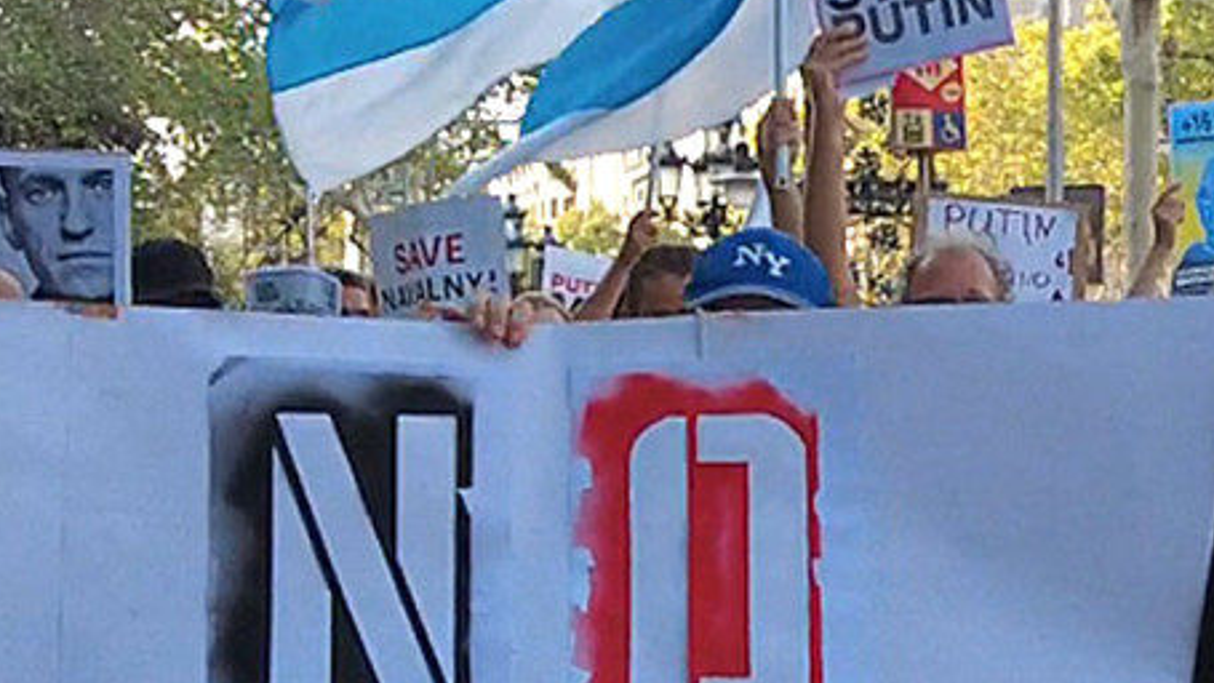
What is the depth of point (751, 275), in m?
4.203
